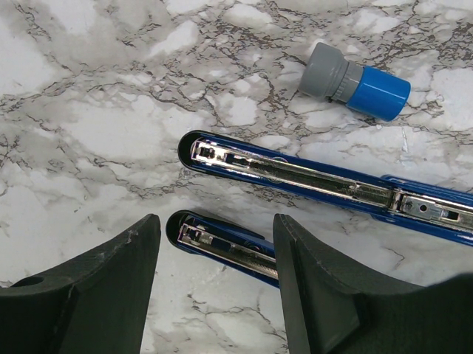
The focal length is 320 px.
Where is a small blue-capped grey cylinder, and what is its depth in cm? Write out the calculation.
Pixel: (372, 92)
Endpoints: (306, 65), (404, 106)
Apparent size = √((404 - 306)² + (106 - 65)²) = 106 px
Real size ≈ 6.5 cm
Depth = focal length · real size / apparent size = 320 · 6.5 / 106 = 19.6 cm
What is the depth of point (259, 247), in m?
0.211
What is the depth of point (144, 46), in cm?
24.0
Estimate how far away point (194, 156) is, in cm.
21.3
